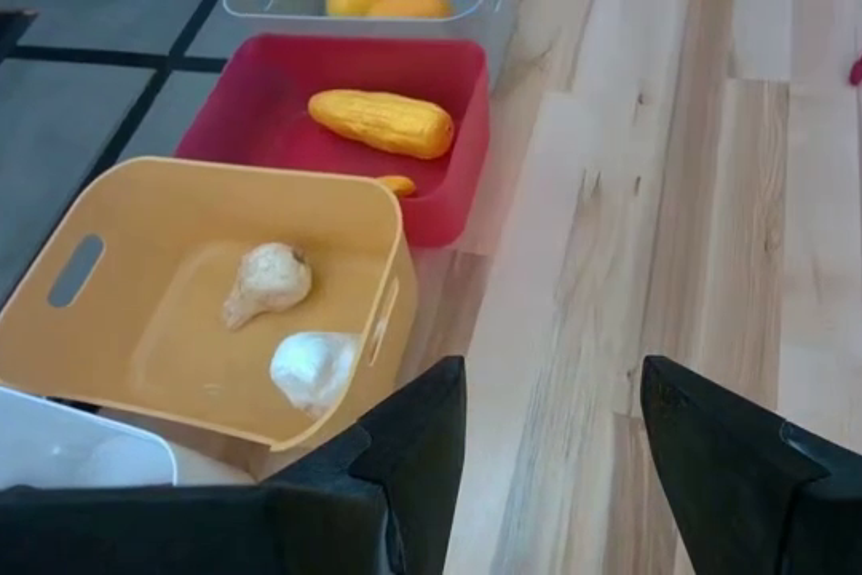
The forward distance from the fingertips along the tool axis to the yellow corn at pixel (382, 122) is 27.8 cm.
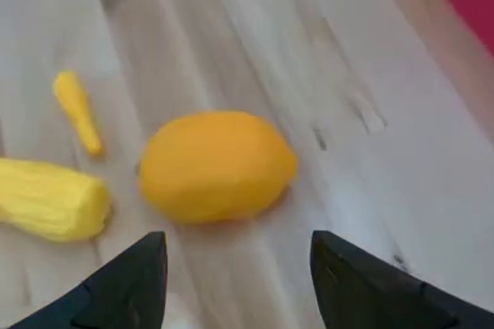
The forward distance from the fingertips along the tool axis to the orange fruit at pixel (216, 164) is 7.2 cm.
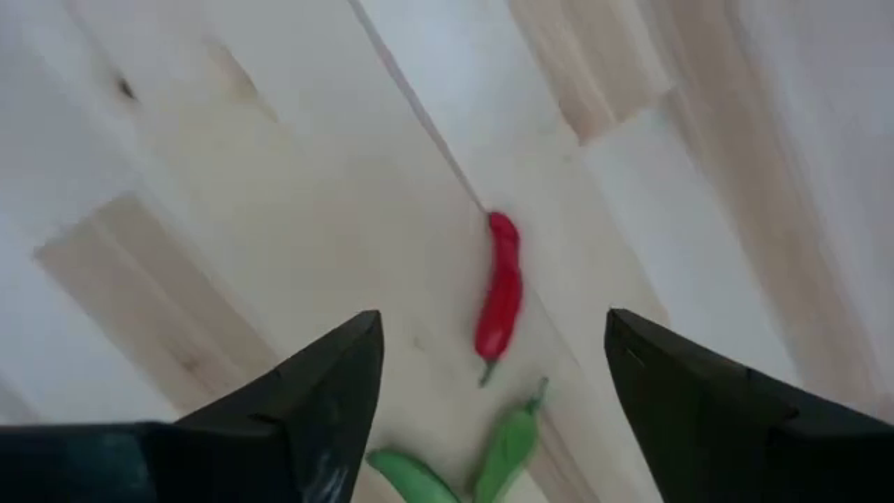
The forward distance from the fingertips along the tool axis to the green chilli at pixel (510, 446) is 4.9 cm.
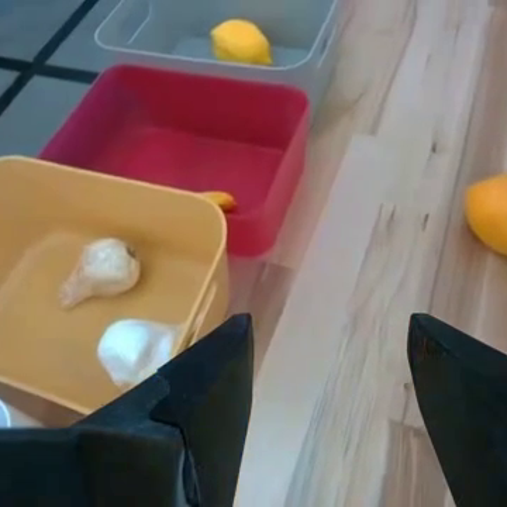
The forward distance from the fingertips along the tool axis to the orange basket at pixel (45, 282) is 23.3 cm.
